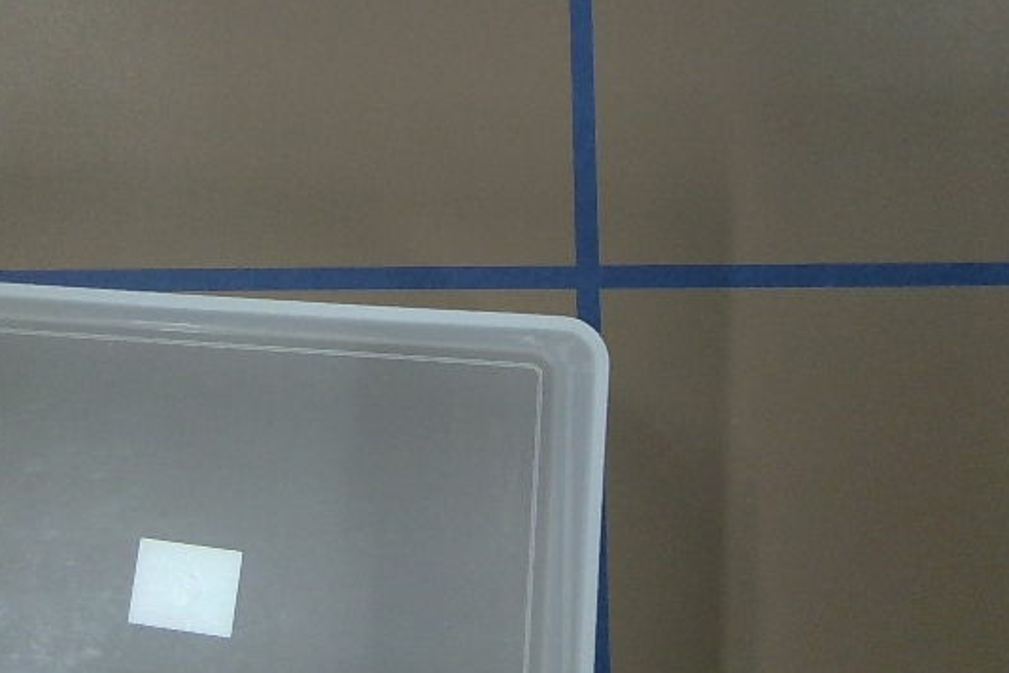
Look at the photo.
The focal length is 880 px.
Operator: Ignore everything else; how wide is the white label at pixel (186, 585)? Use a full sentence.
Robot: A grasp on the white label at pixel (186, 585) requires a jaw opening of about 4.4 cm.
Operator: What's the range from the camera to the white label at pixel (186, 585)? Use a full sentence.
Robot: Relative to the camera, the white label at pixel (186, 585) sits at a depth of 37.4 cm.
